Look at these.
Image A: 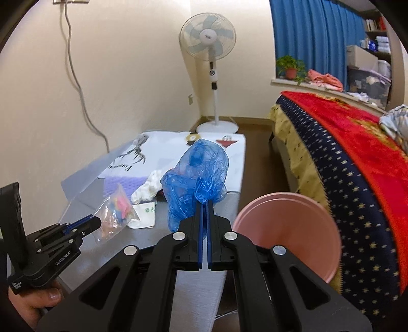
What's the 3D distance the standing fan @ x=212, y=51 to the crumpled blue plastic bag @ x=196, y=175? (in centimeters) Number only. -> 128.0
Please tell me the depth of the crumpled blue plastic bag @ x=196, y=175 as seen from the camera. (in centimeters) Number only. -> 13.6
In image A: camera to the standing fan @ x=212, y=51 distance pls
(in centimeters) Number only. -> 100.4
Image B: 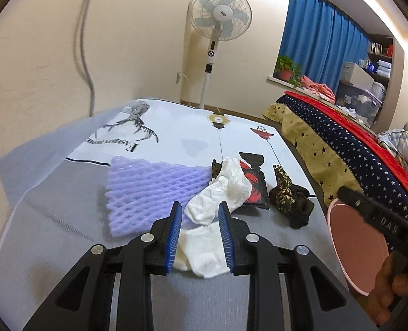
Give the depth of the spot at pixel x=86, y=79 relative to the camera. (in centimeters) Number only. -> 23.2
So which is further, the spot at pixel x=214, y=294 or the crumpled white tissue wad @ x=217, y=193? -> crumpled white tissue wad @ x=217, y=193
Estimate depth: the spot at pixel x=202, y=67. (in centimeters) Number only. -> 127.8
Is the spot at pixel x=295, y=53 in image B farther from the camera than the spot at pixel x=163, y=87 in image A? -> yes
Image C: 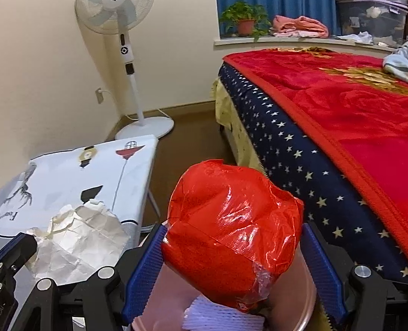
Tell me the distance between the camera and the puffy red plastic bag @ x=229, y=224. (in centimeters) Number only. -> 10.1
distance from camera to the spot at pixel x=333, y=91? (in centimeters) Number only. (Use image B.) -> 173.1
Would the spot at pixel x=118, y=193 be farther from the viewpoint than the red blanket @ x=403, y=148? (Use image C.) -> yes
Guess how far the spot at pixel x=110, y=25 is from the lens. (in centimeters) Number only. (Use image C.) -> 105.2
